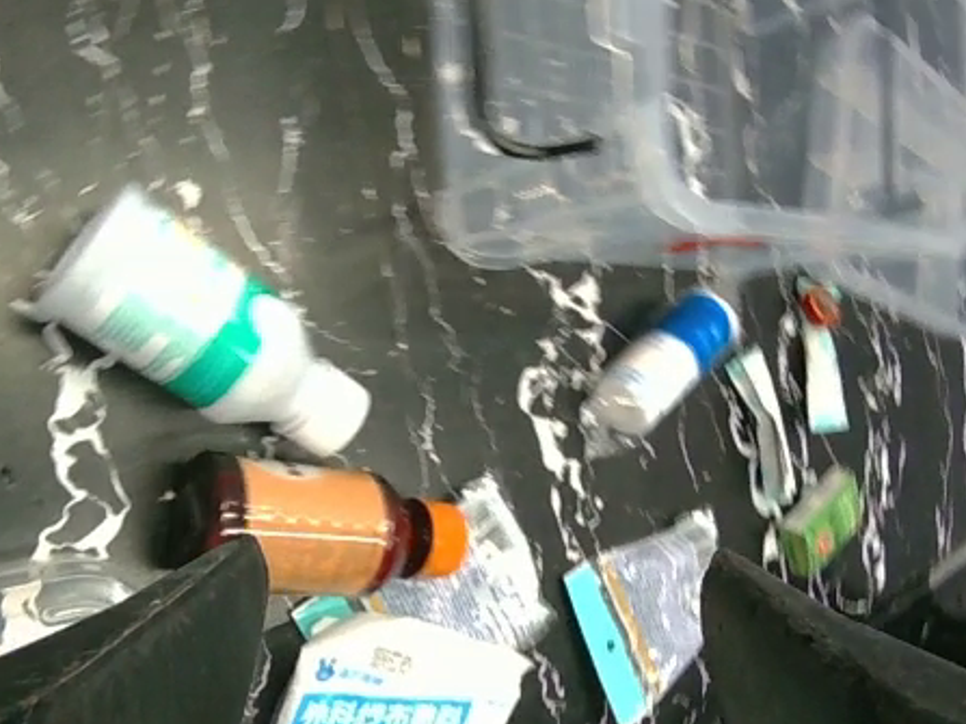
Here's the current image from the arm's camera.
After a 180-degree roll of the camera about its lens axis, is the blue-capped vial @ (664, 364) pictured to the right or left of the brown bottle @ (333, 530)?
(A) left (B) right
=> A
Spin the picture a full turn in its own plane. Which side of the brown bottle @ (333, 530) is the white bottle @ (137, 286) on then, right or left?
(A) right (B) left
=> B
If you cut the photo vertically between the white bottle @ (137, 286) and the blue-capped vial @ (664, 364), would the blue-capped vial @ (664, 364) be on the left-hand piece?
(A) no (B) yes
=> A
